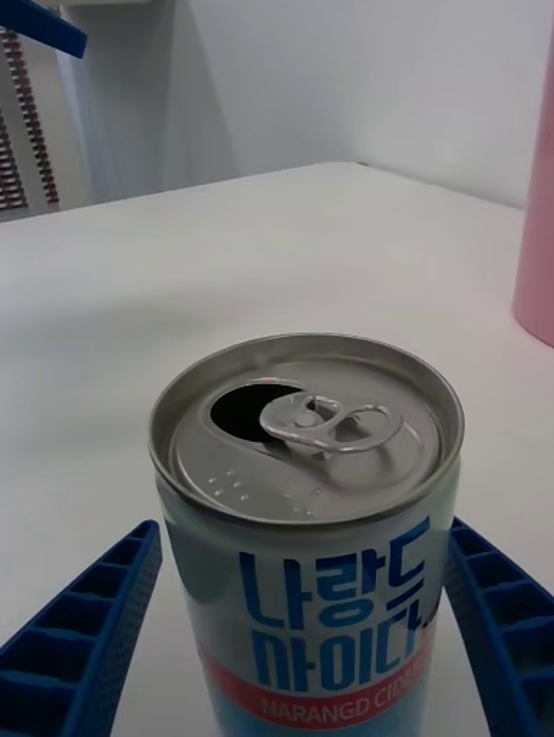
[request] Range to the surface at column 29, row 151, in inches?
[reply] Around 73.2 in
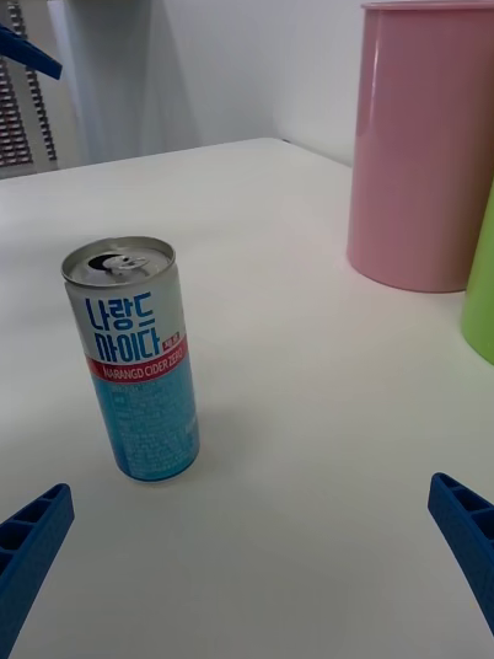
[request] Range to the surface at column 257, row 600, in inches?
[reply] Around 8.5 in
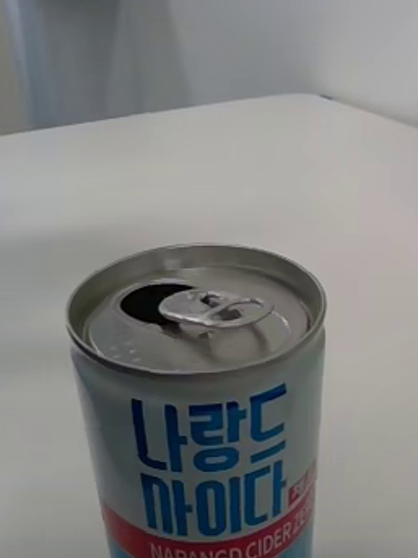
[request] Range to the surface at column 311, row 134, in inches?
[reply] Around 28.3 in
